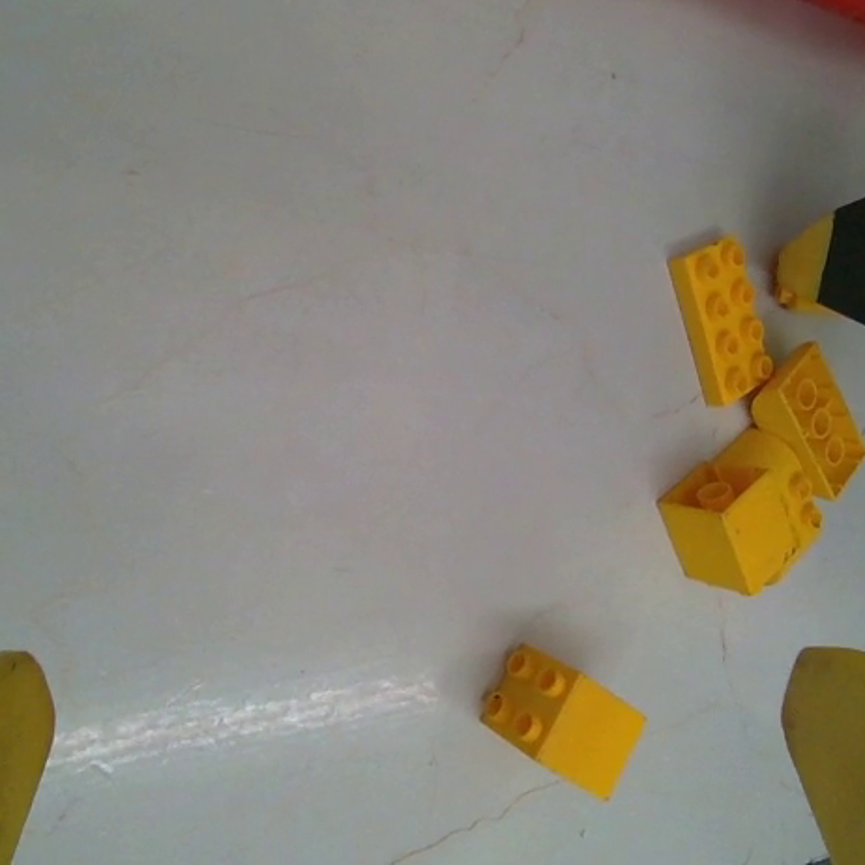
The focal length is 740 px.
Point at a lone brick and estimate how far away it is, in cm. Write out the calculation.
Pixel: (562, 716)
Endpoints: (498, 682), (630, 758)
Span in pixels = sqrt((630 - 498)^2 + (758 - 682)^2) = 152 px
Physical span: about 5.0 cm
Distance = focal length * physical span / span in pixels = 740 * 5.0 / 152 = 24.3 cm
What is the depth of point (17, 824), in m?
0.088
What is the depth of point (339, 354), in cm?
22.7
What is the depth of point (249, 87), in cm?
21.0
